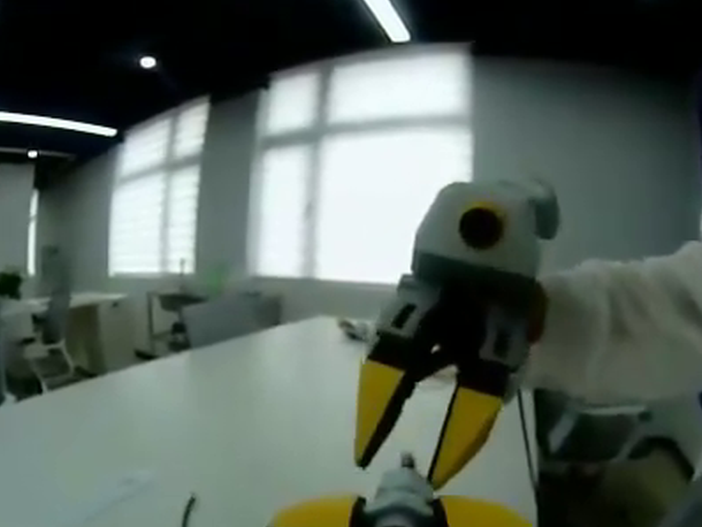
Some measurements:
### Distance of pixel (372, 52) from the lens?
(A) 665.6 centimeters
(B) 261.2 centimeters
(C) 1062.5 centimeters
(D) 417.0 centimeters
B

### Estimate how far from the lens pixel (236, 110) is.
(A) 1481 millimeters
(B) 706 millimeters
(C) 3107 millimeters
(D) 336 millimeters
C

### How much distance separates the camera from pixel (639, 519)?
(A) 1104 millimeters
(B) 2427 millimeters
A

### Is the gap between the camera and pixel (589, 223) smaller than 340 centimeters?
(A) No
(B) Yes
B

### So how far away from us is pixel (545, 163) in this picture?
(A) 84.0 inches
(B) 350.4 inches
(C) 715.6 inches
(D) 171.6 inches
A

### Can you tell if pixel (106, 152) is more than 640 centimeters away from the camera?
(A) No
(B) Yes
A

